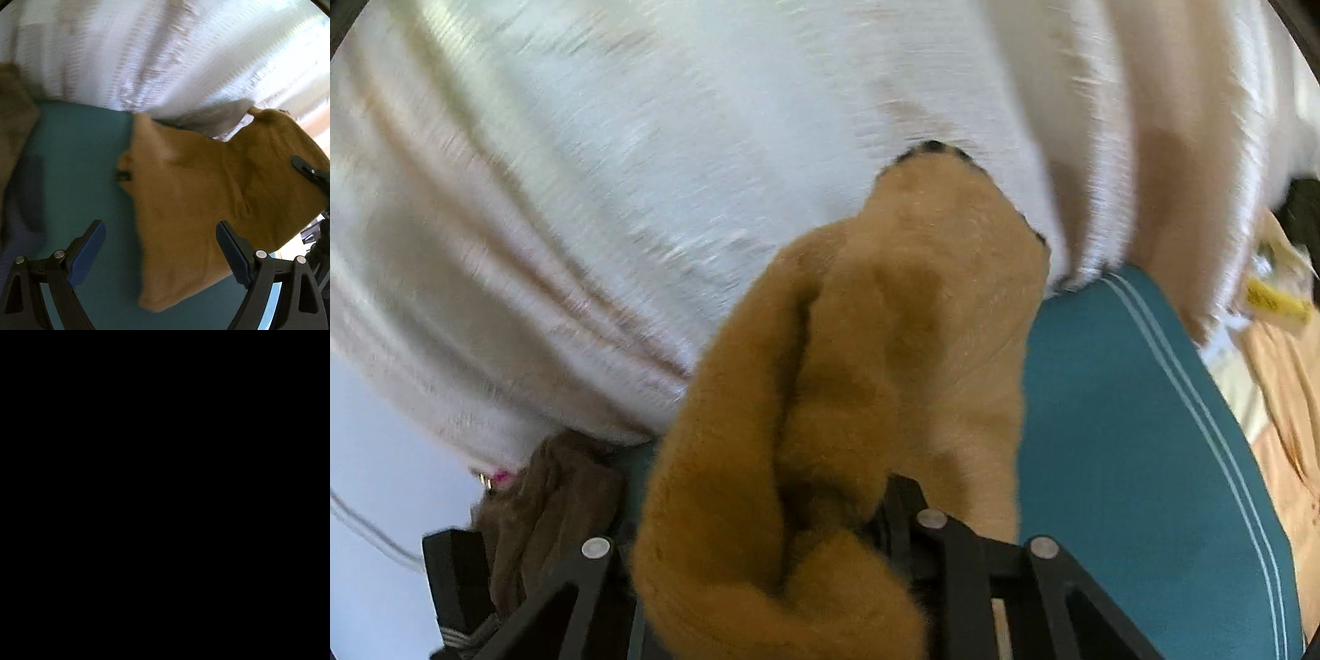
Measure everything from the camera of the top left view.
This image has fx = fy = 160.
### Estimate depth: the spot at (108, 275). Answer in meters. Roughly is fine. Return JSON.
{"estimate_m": 0.15}

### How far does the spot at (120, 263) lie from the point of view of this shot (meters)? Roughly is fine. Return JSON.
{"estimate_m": 0.17}

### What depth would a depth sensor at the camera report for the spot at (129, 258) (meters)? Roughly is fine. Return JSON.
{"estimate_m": 0.18}

